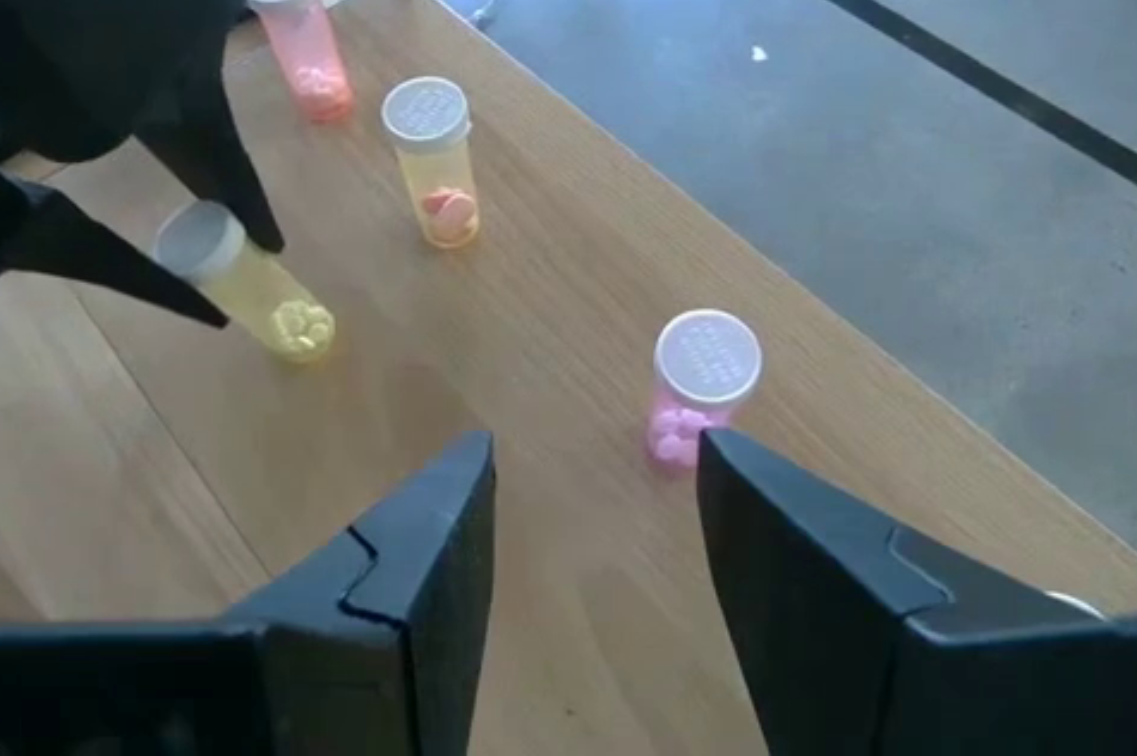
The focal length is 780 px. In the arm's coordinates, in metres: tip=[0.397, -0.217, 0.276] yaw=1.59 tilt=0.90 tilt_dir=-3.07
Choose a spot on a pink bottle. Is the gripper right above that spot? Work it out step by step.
Pink bottle: pixel (702, 381)
Spot straight below the gripper: (605, 632)
Gap right in the image ≈ 0.026 m
Gap up in the image ≈ 0.048 m
Image right, in the arm's axes = (cos(yaw), sin(yaw)) = (cos(1.59), sin(1.59)) = (-0.019, 1.000)
Image up, in the arm's axes = (-sin(yaw), cos(yaw)) = (-1.000, -0.019)
Move = gap right × image right + gap up × image up = 0.026 × (-0.019, 1.000) + 0.048 × (-1.000, -0.019) = (-0.048, 0.025) m
New position = tip + move = (0.397, -0.217) + (-0.048, 0.025) = (0.349, -0.192) m
Length of the move = √((-0.048)² + 0.025²) = 0.054 m
Lined up (within 0.02 m)? 0.054 ≥ 0.02, so no
